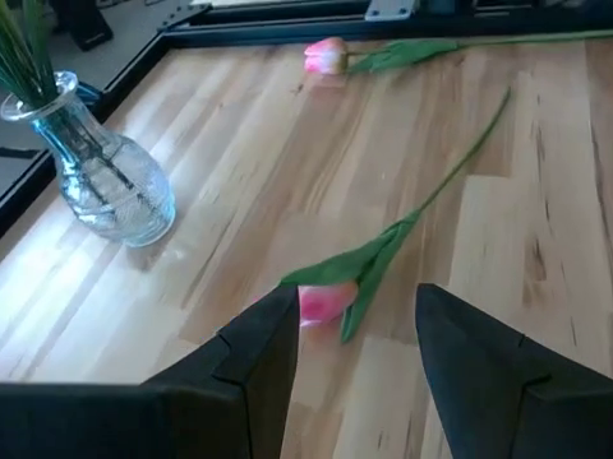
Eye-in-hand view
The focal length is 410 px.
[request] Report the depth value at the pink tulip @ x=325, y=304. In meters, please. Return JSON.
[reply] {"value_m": 0.247}
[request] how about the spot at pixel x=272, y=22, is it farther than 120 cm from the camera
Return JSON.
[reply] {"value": false}
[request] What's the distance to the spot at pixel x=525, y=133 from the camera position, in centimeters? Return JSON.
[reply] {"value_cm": 32.6}
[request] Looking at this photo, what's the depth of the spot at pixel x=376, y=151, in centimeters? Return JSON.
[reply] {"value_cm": 35.6}
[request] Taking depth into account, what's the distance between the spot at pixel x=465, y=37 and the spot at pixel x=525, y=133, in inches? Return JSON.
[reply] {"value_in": 6.2}
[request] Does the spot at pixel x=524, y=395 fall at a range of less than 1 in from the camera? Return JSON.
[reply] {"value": false}
